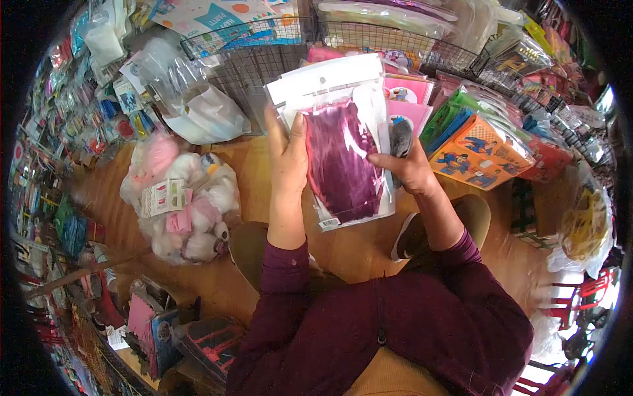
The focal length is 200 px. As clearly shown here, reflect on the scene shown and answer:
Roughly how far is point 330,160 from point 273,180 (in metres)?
0.082

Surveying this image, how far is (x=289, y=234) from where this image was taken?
0.304 meters

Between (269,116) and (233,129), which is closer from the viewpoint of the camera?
(269,116)

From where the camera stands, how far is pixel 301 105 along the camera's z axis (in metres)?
0.238

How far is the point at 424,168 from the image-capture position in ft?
0.856

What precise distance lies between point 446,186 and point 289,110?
3.006 feet

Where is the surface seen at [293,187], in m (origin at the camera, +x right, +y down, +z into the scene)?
(-0.035, -0.019, 0.275)

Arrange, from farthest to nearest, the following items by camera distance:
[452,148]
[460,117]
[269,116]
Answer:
[452,148] → [460,117] → [269,116]

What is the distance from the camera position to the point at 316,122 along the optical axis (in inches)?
9.76

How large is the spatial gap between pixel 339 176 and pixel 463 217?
0.397m

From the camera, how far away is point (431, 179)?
0.267 meters

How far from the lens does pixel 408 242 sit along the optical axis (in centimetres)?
66.4

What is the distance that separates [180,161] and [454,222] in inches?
39.17

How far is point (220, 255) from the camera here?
74.4 centimetres

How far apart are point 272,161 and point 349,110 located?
12.0cm

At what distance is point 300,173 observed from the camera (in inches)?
10.43

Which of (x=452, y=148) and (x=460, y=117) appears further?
(x=452, y=148)

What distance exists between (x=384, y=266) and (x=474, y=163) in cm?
52.7

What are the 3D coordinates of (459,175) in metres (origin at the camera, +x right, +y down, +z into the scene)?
(0.465, -0.084, 0.555)

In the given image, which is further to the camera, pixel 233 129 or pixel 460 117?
pixel 233 129

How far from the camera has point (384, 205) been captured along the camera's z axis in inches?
13.41

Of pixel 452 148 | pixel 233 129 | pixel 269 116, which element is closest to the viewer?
pixel 269 116

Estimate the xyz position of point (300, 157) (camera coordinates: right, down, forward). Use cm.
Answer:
(-2.5, -5.5, 25.4)
